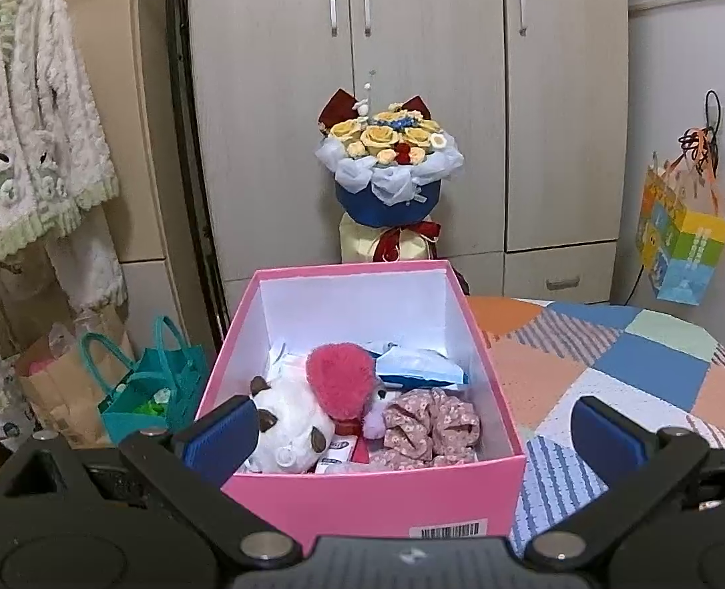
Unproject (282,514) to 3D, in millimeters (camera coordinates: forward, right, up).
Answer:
(277, -50, -132)

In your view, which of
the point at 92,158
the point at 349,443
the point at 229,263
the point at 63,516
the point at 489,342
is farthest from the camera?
the point at 229,263

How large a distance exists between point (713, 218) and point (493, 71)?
1.932ft

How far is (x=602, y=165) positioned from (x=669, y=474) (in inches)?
50.18

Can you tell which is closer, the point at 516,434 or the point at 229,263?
the point at 516,434

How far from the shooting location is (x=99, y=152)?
1006mm

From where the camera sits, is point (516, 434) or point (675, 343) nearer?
point (516, 434)

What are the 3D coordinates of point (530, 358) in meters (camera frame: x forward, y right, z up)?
(0.535, 0.188, -0.073)

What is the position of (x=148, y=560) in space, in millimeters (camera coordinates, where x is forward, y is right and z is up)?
(55, -29, -35)

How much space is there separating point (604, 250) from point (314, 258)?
787 millimetres

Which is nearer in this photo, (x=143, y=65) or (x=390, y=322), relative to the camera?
(x=390, y=322)

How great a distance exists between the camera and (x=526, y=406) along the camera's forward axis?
18.23 inches

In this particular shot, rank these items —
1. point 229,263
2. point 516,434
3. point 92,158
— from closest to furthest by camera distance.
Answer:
1. point 516,434
2. point 92,158
3. point 229,263

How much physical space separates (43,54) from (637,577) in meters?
1.219

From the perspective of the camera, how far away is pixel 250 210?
1.120m

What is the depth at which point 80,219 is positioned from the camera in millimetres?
1029

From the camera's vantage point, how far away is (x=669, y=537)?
54 mm

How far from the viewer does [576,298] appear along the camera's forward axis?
1.321 meters

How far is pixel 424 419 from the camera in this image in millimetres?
387

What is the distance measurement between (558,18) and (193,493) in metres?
1.240

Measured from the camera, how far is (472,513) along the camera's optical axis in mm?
279

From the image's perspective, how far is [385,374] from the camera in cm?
41.4

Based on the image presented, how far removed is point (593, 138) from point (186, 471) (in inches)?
50.32
